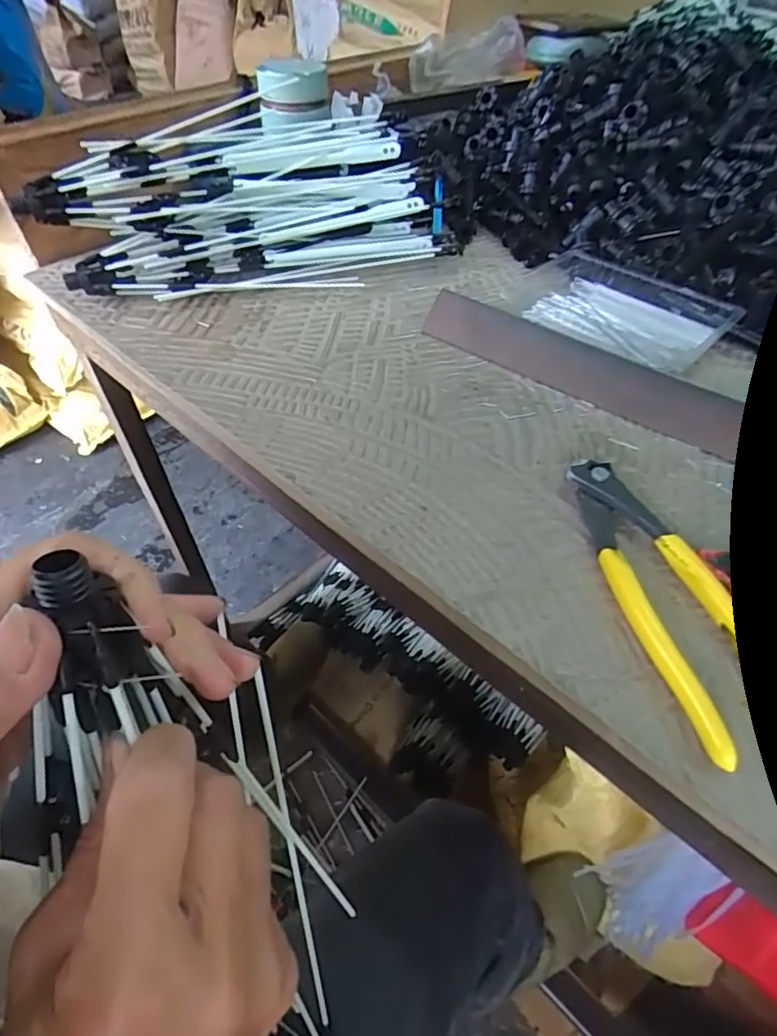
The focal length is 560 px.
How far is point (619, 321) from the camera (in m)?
0.411
